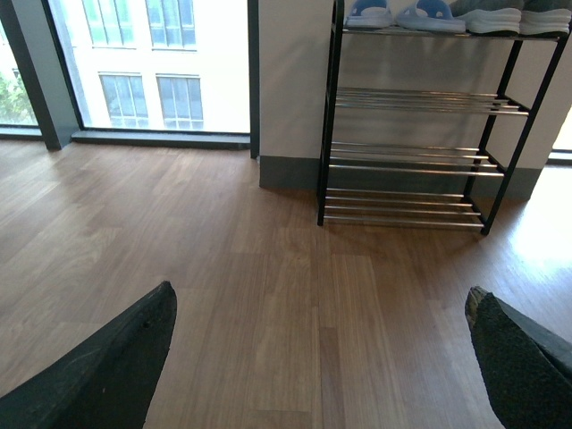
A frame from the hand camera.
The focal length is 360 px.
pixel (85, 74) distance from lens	1.639m
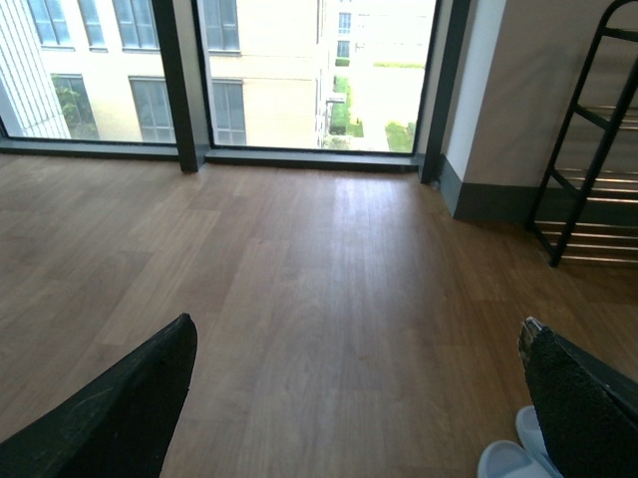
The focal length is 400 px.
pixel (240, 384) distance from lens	0.683m
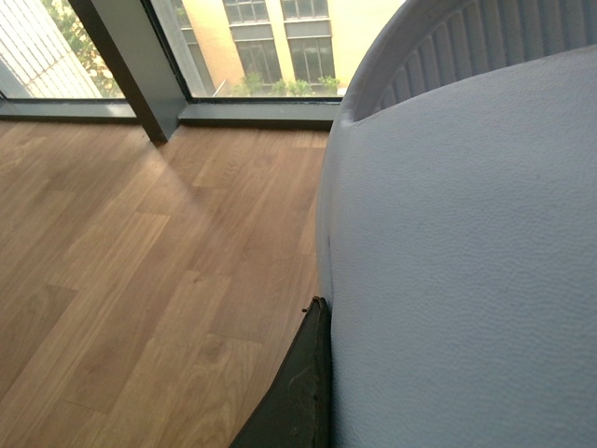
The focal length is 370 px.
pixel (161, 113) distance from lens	1.162m
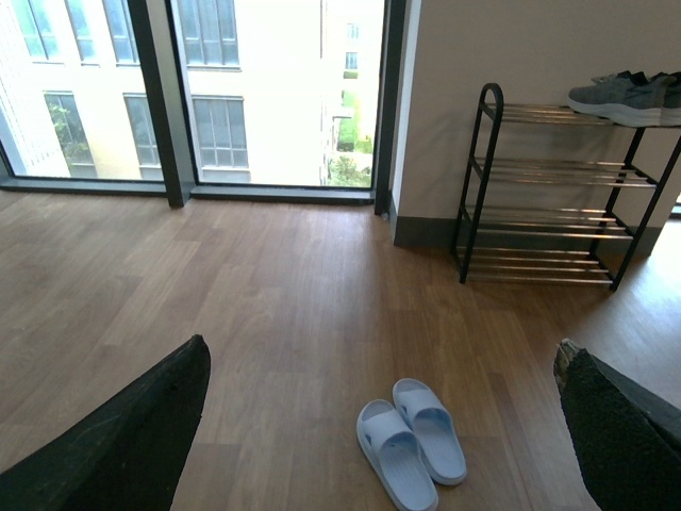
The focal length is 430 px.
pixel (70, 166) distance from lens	1.942m
